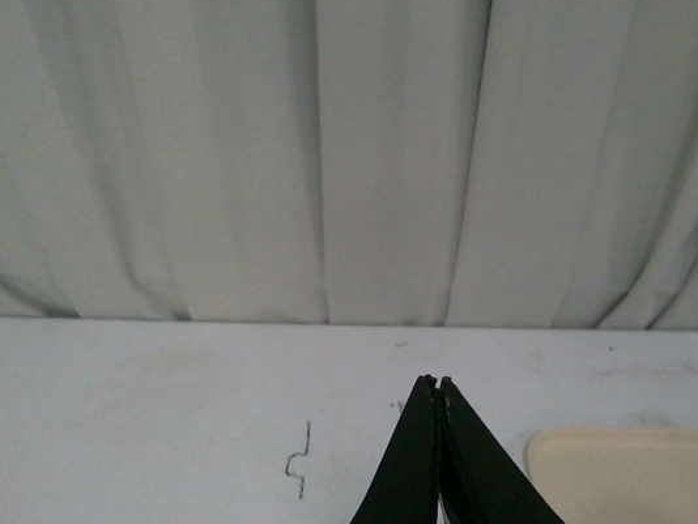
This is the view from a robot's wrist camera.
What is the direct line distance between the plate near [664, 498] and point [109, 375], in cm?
Close to 47.2 centimeters.
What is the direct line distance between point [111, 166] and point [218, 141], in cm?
Close to 10.1 centimeters.
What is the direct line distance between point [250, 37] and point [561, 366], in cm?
Close to 39.0 centimeters.
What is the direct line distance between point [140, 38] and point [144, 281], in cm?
Close to 23.6 centimeters.
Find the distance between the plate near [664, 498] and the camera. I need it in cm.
36.2 centimeters.
